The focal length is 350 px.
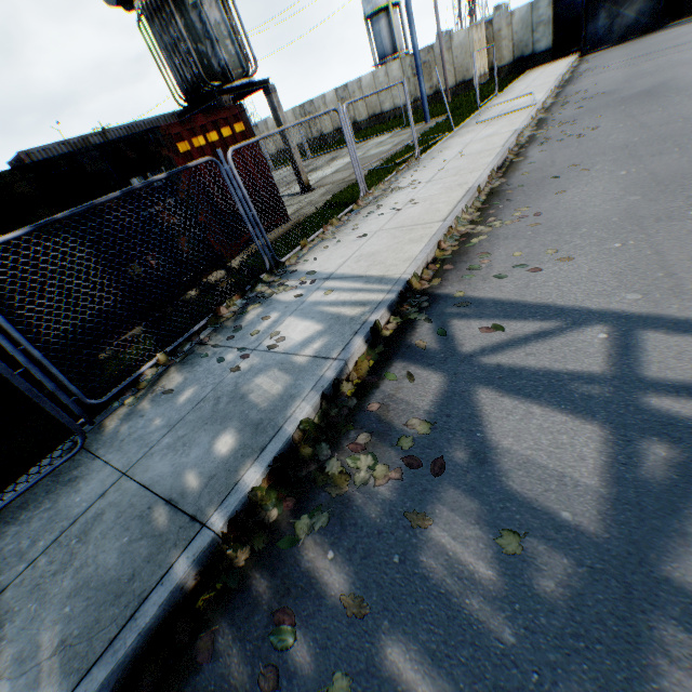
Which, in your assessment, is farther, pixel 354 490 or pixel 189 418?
pixel 189 418

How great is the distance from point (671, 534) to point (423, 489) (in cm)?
133

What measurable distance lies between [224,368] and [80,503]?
1.91 m

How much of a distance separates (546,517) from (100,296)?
24.7 ft

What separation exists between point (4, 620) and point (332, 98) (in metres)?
35.4

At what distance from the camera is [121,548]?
2.65m

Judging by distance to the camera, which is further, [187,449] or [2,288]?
[2,288]

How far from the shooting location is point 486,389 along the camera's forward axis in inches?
118

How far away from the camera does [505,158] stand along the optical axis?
871 cm

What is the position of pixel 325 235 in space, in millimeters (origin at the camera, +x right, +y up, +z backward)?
(-432, 2394, -7473)

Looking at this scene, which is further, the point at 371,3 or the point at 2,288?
the point at 371,3

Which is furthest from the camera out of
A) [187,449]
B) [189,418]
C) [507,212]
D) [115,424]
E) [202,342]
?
[507,212]

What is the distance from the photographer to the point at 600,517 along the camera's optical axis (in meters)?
1.98

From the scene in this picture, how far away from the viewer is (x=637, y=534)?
73.2 inches

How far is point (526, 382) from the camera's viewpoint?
9.57ft

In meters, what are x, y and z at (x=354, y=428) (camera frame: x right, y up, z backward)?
(0.07, -0.75, -3.13)

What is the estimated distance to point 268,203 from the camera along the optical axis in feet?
31.4

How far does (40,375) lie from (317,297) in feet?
11.2

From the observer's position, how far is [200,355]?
475 cm

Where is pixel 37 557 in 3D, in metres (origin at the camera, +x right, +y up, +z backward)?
(-2.56, -1.75, -2.87)

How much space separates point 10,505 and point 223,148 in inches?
316

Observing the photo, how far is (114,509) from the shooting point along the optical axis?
302 centimetres

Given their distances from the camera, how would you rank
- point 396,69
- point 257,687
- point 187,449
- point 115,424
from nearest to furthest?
point 257,687 → point 187,449 → point 115,424 → point 396,69
